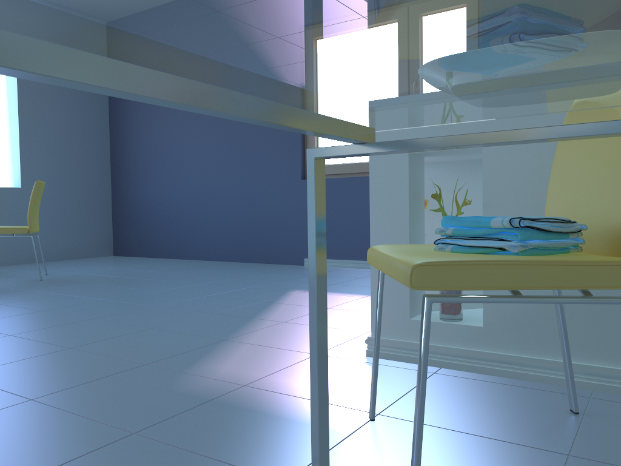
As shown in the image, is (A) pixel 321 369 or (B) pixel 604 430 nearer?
(A) pixel 321 369

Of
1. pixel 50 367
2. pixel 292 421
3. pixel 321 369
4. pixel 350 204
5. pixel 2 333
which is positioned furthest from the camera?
pixel 350 204

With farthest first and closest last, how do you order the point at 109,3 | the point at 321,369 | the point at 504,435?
the point at 504,435
the point at 321,369
the point at 109,3

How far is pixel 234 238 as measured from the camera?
4.87 metres

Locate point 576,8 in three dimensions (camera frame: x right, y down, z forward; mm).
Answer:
(163, -137, 329)

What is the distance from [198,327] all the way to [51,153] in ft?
12.8

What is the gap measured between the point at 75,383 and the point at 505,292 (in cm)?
119

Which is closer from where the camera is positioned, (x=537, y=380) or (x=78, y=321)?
(x=537, y=380)

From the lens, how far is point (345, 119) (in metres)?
0.72

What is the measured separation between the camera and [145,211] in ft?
18.1

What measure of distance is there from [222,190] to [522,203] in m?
3.78

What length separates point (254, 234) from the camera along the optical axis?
15.6 feet

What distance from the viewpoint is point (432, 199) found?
1921 mm

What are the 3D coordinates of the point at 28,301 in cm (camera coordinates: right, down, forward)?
(-149, 36, 284)

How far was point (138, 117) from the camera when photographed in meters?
5.52

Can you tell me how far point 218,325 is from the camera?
7.12 feet

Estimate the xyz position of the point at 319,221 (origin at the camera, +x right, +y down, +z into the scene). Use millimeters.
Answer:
(15, -18, 841)

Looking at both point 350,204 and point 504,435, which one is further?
point 350,204

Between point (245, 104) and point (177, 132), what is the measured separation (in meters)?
4.89

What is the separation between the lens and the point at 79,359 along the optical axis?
66.8 inches

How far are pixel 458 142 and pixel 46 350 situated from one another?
1637 millimetres

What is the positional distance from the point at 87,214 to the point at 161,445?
4.98 metres

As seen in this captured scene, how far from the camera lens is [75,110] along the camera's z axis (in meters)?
5.44
